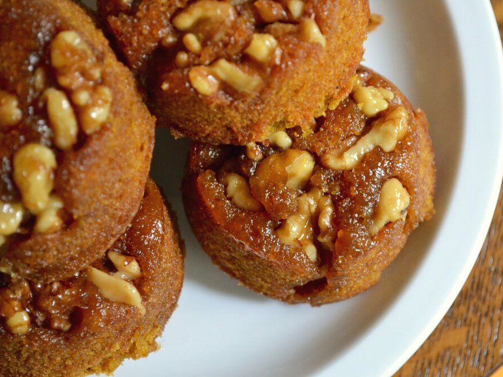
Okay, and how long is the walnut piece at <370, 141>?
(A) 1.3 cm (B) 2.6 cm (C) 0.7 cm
(B)
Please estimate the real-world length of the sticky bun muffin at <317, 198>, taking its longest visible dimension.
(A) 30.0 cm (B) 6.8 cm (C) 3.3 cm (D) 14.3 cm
(B)
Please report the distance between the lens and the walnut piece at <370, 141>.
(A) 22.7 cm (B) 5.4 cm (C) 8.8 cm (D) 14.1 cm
(A)
